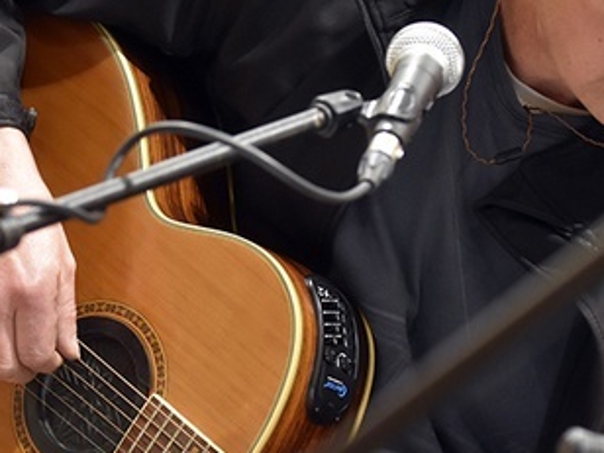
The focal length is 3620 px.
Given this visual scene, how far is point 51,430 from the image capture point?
4160 mm

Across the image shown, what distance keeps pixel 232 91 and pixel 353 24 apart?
23 cm

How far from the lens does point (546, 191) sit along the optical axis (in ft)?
13.5

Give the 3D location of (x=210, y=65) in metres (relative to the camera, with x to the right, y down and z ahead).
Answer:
(-0.11, -0.20, 4.52)

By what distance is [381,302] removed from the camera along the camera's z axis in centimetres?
420

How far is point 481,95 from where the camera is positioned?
4.27 meters

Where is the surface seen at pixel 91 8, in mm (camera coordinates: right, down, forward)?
(-257, -266, 4411)

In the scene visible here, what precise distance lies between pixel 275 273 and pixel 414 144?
29cm

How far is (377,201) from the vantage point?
424cm

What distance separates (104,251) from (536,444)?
56 cm

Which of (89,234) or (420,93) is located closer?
(420,93)

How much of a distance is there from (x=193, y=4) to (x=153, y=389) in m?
0.56

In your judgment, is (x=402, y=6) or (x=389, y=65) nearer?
(x=389, y=65)

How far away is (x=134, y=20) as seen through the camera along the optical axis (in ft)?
14.4

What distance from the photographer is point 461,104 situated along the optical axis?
4.28 meters

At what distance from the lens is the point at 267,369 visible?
4.00m

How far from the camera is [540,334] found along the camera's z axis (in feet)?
13.5

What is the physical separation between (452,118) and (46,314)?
2.08 ft

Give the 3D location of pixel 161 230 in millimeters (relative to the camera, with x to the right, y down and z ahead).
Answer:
(-164, 5, 4229)

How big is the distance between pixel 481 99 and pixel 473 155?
3.0 inches
